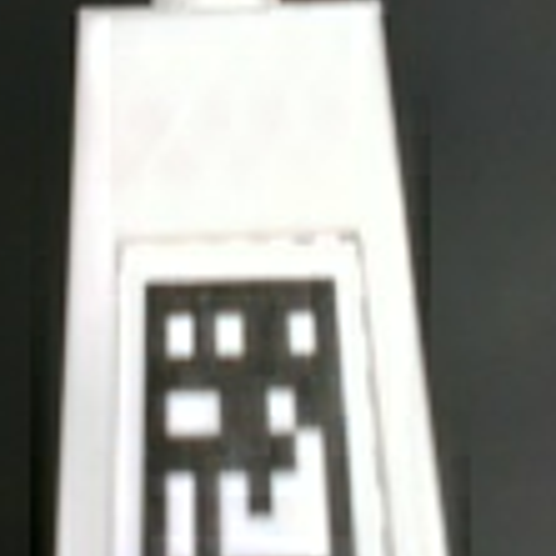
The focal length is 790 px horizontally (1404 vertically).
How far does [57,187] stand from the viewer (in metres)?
0.138

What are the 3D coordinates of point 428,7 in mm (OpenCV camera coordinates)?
(29, -30, 158)

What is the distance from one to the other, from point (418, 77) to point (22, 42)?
75mm

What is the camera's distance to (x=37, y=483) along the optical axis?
0.121 metres

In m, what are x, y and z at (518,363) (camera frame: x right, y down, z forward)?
(0.039, 0.008, 0.135)

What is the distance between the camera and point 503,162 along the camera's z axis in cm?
14.7

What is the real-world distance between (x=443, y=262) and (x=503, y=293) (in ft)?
0.033

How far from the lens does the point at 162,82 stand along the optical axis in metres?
0.088

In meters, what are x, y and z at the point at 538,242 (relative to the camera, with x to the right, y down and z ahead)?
(0.045, -0.003, 0.142)

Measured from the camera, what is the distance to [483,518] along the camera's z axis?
0.413 ft

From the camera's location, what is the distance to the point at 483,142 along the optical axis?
148mm

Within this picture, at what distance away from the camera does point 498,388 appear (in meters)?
0.133

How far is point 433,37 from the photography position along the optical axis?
155 millimetres

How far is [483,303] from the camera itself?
0.452 feet
